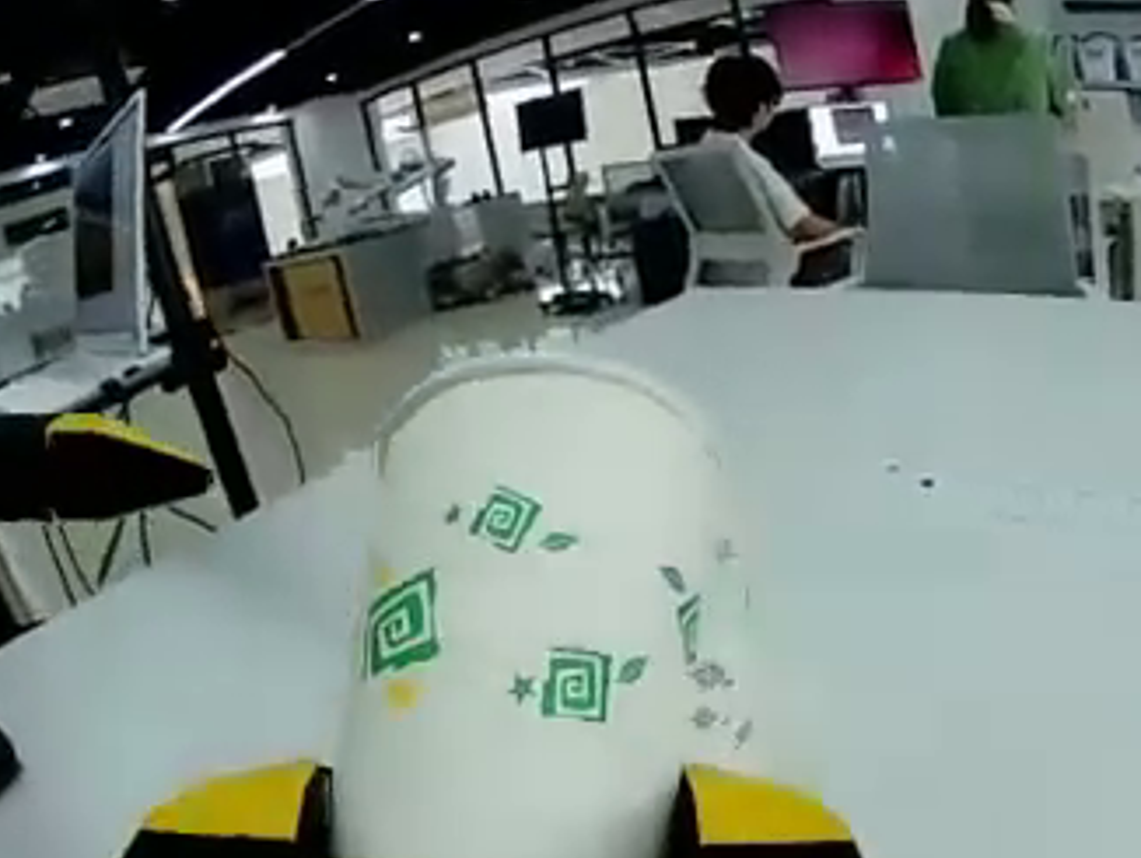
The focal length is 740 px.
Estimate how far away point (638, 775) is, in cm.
8.9
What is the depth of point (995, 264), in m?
1.17
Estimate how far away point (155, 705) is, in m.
0.39
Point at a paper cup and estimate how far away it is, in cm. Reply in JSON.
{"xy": [551, 551], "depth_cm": 10.2}
